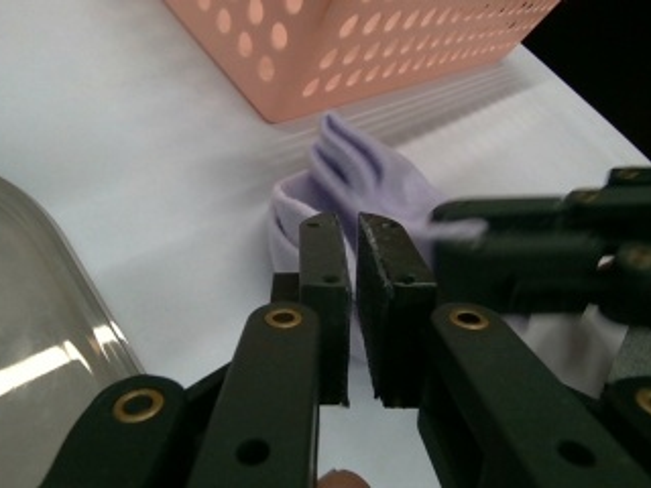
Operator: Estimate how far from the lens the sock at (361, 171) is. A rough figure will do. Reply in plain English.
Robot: The sock at (361, 171) has a depth from the camera of 0.16 m.
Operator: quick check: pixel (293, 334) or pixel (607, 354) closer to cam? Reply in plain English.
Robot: Looking at pixel (293, 334) and pixel (607, 354), what sits nearer the lens is pixel (293, 334).
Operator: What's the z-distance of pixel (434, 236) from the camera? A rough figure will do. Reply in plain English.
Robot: Along the camera's viewing axis, pixel (434, 236) is 0.11 m out.
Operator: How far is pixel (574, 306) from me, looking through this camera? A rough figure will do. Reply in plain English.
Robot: The photo places pixel (574, 306) at a depth of 0.11 m.
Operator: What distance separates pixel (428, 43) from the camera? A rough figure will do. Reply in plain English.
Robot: Pixel (428, 43) is at a depth of 0.23 m.
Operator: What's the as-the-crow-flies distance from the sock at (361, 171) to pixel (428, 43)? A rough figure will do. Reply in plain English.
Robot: Straight-line distance, the sock at (361, 171) to pixel (428, 43): 0.11 m.
